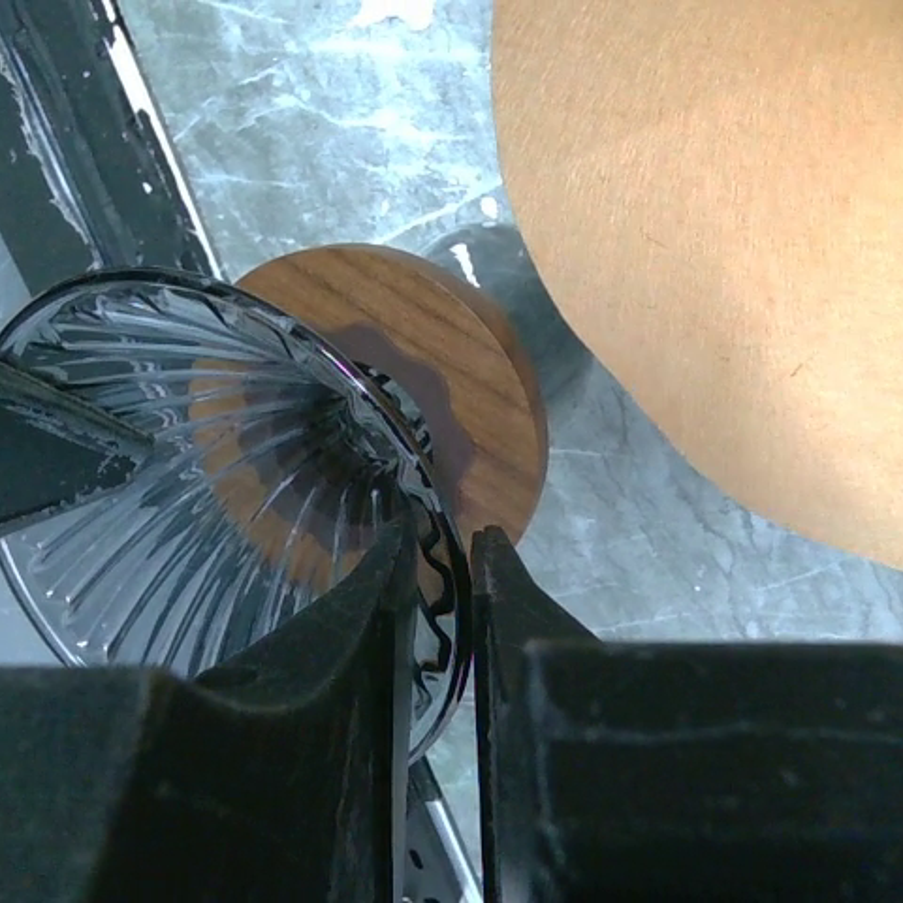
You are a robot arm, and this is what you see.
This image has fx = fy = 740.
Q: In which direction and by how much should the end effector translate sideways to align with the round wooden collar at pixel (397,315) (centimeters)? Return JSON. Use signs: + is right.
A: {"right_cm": -1.6}
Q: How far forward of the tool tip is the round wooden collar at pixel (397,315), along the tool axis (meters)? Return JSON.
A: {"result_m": 0.051}
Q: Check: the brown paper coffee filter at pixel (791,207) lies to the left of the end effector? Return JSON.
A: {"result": false}
